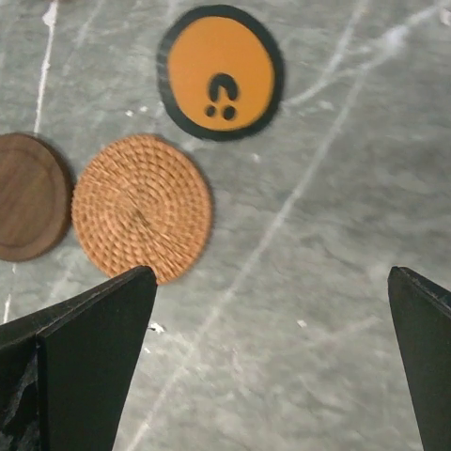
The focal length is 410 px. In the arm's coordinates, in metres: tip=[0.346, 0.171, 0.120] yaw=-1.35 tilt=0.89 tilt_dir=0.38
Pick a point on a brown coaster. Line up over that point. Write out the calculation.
Brown coaster: at (14, 187)
Where the gripper would land: (311, 254)
Offset right in the image ≈ -0.208 m
Offset up in the image ≈ 0.045 m
Image right, in the arm's axes = (cos(yaw), sin(yaw)) = (cos(-1.35), sin(-1.35)) = (0.219, -0.976)
Image up, in the arm's axes = (-sin(yaw), cos(yaw)) = (0.976, 0.219)
Move = offset right × image right + offset up × image up = -0.208 × (0.219, -0.976) + 0.045 × (0.976, 0.219) = (-0.002, 0.213) m
Goal = tip + move = (0.346, 0.171) + (-0.002, 0.213) = (0.344, 0.384) m
Length of the move = √((-0.002)² + 0.213²) = 0.213 m
Lined up before the move (within 0.02 m)? 0.213 ≥ 0.02, so no
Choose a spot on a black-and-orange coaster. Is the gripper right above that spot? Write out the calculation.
Black-and-orange coaster: at (219, 54)
Where the gripper would land: (311, 254)
Offset right in the image ≈ -0.058 m
Offset up in the image ≈ 0.128 m
Image right, in the arm's axes = (cos(yaw), sin(yaw)) = (cos(-1.35), sin(-1.35)) = (0.219, -0.976)
Image up, in the arm's axes = (-sin(yaw), cos(yaw)) = (0.976, 0.219)
Move = offset right × image right + offset up × image up = -0.058 × (0.219, -0.976) + 0.128 × (0.976, 0.219) = (0.112, 0.085) m
Goal = tip + move = (0.346, 0.171) + (0.112, 0.085) = (0.458, 0.256) m
Length of the move = √(0.112² + 0.085²) = 0.141 m
Lined up (within 0.02 m)? 0.141 ≥ 0.02, so no
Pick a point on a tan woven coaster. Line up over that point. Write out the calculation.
Tan woven coaster: at (142, 202)
Where the gripper would land: (311, 254)
Offset right in the image ≈ -0.110 m
Offset up in the image ≈ 0.033 m
Image right, in the arm's axes = (cos(yaw), sin(yaw)) = (cos(-1.35), sin(-1.35)) = (0.219, -0.976)
Image up, in the arm's axes = (-sin(yaw), cos(yaw)) = (0.976, 0.219)
Move = offset right × image right + offset up × image up = -0.110 × (0.219, -0.976) + 0.033 × (0.976, 0.219) = (0.008, 0.115) m
Goal = tip + move = (0.346, 0.171) + (0.008, 0.115) = (0.354, 0.286) m
Length of the move = √(0.008² + 0.115²) = 0.115 m
Lined up before the move (within 0.02 m)? 0.115 ≥ 0.02, so no
